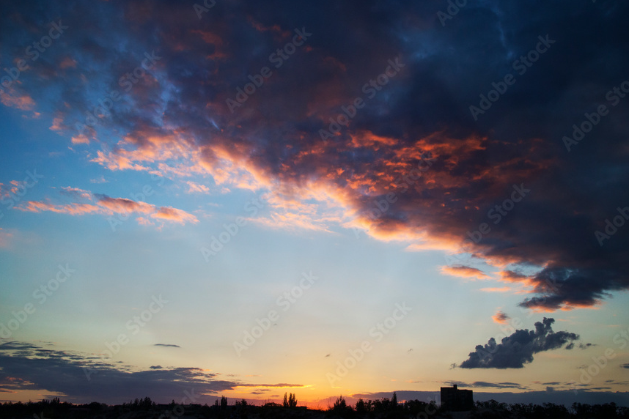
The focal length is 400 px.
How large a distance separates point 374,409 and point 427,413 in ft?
16.3

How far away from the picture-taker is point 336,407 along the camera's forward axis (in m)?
31.6

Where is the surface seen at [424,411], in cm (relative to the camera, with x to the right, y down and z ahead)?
(782, 1461, 2801)

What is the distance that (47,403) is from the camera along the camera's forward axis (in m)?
39.5

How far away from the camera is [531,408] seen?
91.9ft

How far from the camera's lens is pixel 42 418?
107 ft

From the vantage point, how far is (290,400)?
36.7 metres

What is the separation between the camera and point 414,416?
2753 cm

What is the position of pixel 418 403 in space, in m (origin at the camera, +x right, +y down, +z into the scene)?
(8.37, 15.92, 31.67)

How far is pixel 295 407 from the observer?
32.4 meters

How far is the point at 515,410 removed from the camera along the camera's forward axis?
28052 mm

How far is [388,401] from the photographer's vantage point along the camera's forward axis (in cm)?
3335

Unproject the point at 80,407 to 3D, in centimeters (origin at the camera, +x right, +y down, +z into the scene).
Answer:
(-2178, 1870, 3622)
